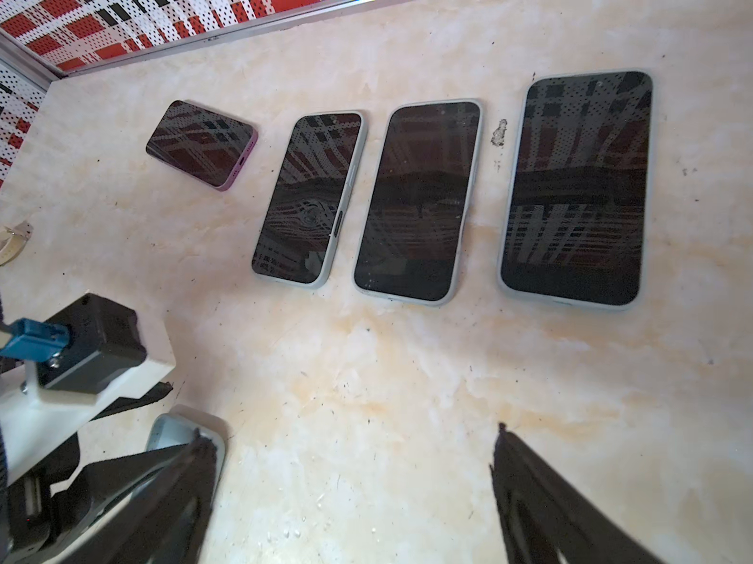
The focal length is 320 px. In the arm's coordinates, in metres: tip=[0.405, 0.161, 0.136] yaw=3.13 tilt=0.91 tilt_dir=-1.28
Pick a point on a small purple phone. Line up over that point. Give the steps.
Small purple phone: pixel (202, 144)
Going straight down, the gripper lands at: (418, 439)
Offset right in the picture ≈ -0.207 m
Offset up in the picture ≈ 0.269 m
Picture right, in the arm's axes = (cos(yaw), sin(yaw)) = (cos(3.13), sin(3.13)) = (-1.000, 0.012)
Picture up, in the arm's axes = (-sin(yaw), cos(yaw)) = (-0.012, -1.000)
Move = offset right × picture right + offset up × picture up = -0.207 × (-1.000, 0.012) + 0.269 × (-0.012, -1.000) = (0.204, -0.271) m
Target = tip + move = (0.405, 0.161) + (0.204, -0.271) = (0.609, -0.110) m
Length of the move = √(0.204² + (-0.271)²) = 0.339 m
Lined up before moving (within 0.02 m)? 0.339 ≥ 0.02, so no
